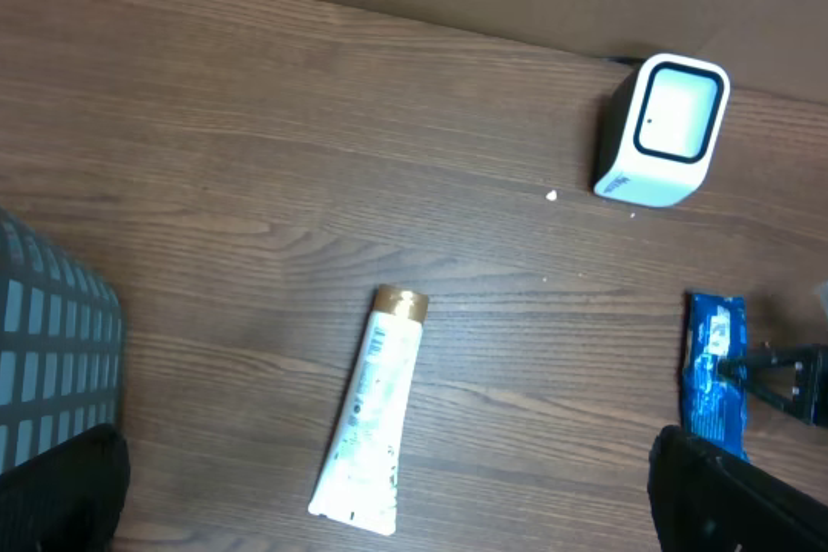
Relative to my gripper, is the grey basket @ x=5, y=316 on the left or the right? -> Left, that's it.
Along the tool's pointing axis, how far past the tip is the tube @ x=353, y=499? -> About 23.3 cm.
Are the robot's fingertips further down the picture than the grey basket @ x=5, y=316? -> Yes.
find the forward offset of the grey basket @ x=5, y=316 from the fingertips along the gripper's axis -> Looks like 13.7 cm.
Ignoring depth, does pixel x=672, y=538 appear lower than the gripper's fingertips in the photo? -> Yes.
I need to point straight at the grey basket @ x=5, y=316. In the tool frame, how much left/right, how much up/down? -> Move the gripper 18.3 cm to the left and 5.1 cm down.
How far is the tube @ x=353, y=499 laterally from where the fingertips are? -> Roughly 2.4 cm to the left.
